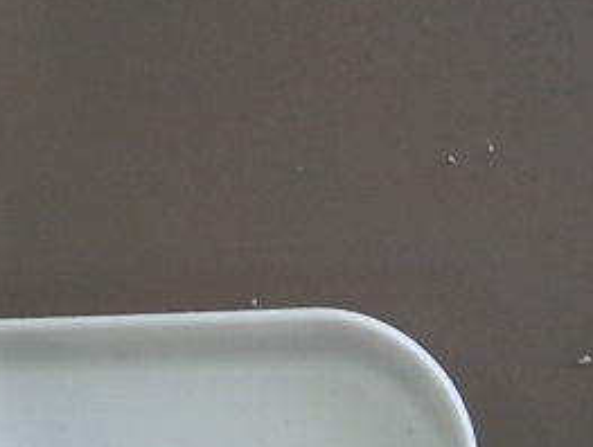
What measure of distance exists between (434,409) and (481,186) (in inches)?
2.01

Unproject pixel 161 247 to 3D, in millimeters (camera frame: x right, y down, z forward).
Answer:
(-32, 6, 252)

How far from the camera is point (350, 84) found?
24.2cm

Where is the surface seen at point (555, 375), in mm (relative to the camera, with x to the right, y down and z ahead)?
(58, 34, 229)

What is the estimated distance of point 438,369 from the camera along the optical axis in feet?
0.74

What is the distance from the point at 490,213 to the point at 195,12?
0.09 meters

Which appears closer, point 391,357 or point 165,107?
point 391,357

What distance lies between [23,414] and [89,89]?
0.268 ft

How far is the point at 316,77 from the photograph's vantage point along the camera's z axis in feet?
0.80

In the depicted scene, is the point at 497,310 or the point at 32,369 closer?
the point at 497,310

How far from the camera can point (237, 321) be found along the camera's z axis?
0.24 m

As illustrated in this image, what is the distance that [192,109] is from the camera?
0.824 ft

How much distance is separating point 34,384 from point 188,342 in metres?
0.04

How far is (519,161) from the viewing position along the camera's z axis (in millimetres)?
232

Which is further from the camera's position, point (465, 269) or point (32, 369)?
point (32, 369)

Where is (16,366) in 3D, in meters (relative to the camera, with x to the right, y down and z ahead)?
(-0.069, 0.036, 0.259)

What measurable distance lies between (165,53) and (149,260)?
50 millimetres

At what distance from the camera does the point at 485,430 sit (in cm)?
23.2

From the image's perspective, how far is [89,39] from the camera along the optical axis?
258 millimetres

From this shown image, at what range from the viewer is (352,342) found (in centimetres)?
23.6
